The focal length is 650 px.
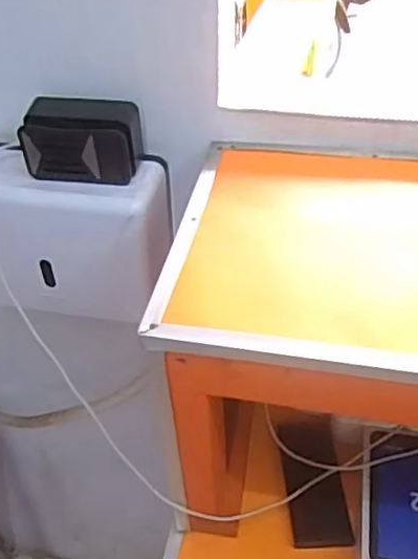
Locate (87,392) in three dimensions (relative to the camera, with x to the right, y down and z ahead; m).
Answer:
(-0.183, 0.171, 0.956)

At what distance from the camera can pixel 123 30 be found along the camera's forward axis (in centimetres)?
71.0

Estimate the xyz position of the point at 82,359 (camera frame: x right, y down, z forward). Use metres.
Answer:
(-0.186, 0.118, 0.934)

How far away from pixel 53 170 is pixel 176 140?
14.6cm

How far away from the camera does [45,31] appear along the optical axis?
72.7 cm

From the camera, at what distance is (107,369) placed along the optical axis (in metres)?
0.951

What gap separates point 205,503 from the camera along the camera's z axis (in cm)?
66.4

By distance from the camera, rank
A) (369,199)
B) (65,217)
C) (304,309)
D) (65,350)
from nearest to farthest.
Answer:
(304,309)
(369,199)
(65,217)
(65,350)

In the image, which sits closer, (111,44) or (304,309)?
(304,309)

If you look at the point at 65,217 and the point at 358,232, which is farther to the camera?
the point at 65,217

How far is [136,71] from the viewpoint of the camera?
735 mm

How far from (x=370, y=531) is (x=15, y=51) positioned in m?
0.653

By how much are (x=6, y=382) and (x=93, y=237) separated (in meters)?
0.475

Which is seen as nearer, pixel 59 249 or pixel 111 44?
pixel 111 44

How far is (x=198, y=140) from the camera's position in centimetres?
76.2

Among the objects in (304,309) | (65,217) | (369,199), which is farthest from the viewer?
(65,217)

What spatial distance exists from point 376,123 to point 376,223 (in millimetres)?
131

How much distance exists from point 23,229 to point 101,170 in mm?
130

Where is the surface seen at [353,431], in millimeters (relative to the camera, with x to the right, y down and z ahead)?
(173, 184, 777)

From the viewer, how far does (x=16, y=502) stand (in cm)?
148.8

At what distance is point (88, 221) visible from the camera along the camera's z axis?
79.9cm

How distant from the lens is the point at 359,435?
77.7 cm

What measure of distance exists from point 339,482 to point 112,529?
87.6cm
